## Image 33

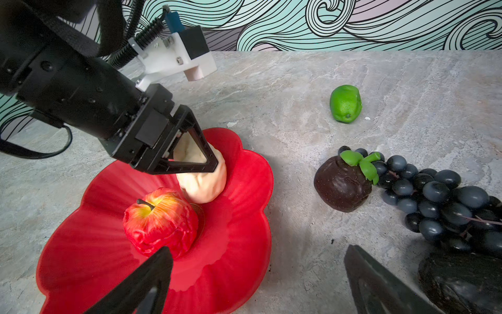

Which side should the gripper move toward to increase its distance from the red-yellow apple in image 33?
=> Right.
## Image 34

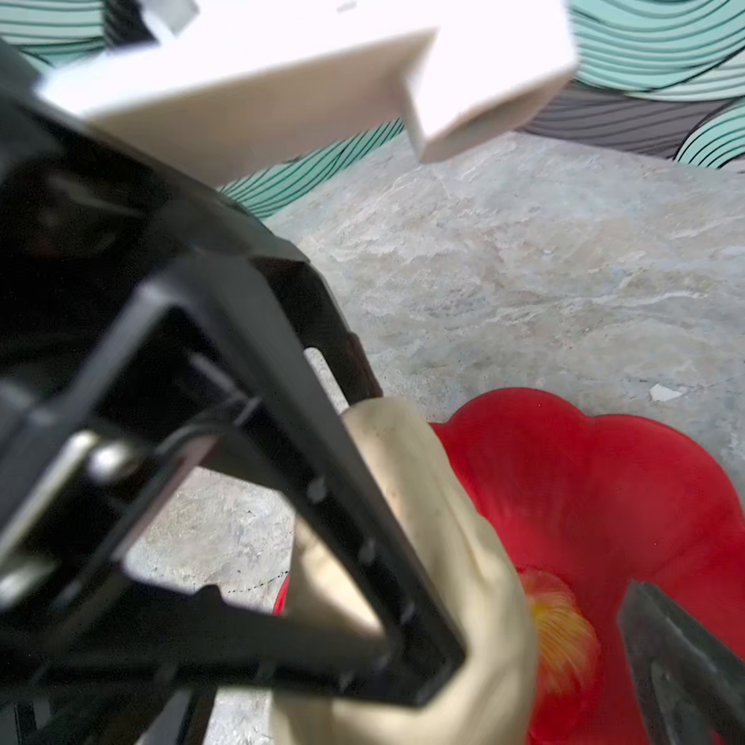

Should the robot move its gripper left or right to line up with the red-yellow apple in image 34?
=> Right.
